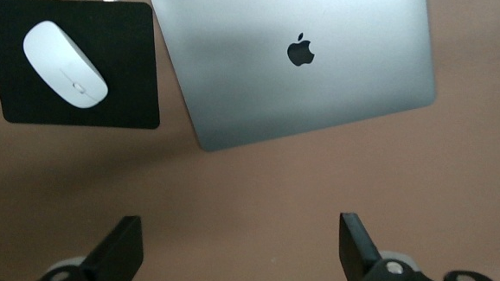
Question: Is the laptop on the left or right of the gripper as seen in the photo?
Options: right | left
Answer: right

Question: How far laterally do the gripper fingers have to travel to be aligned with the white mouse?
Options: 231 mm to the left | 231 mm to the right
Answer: 231 mm to the left

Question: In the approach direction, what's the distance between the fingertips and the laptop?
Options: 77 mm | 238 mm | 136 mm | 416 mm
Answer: 238 mm

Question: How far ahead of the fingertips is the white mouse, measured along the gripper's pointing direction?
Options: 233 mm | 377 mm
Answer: 233 mm

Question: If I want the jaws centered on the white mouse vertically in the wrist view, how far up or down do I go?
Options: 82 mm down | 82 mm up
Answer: 82 mm up

